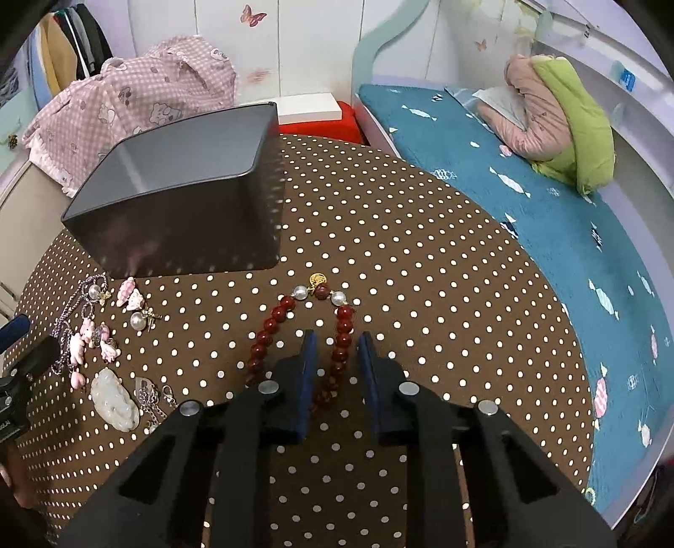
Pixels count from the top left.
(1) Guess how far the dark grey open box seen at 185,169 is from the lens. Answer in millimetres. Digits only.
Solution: 103
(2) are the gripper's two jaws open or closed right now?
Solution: the jaws are open with a gap between them.
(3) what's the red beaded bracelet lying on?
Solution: the round table
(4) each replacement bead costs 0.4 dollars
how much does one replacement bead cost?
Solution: 0.4 dollars
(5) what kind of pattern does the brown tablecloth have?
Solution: white polka dots
